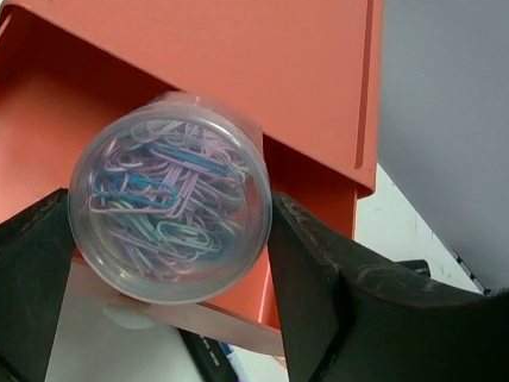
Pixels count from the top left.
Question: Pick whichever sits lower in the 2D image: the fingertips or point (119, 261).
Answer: In the 2D image, point (119, 261) appears lower than the fingertips.

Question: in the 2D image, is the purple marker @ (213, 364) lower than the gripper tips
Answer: Yes.

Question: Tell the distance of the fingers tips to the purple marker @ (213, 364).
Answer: Around 28.0cm, I'd say.

